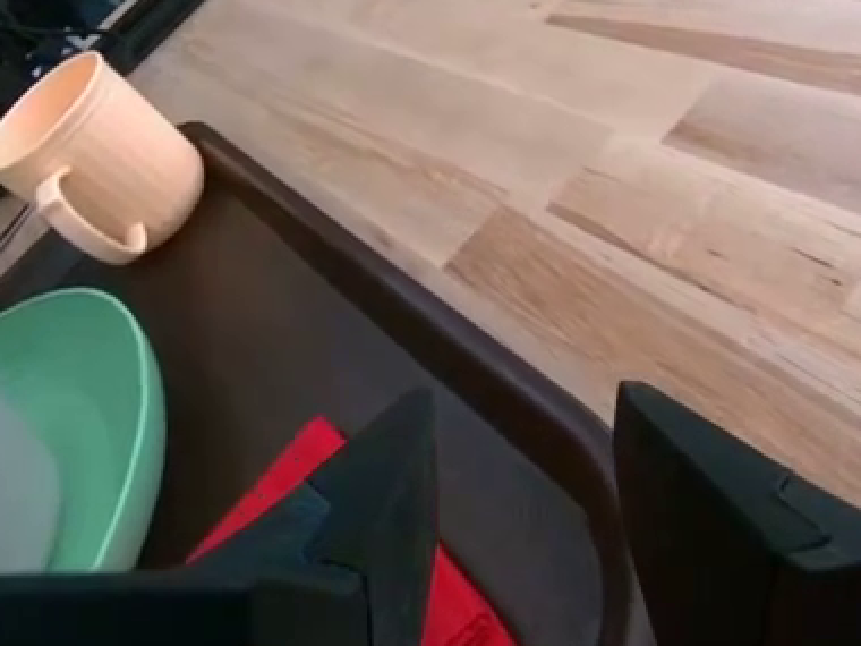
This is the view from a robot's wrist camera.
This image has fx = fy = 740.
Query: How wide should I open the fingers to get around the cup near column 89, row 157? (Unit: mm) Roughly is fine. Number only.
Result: 117
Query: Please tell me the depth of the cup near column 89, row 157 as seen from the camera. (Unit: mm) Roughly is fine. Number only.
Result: 371
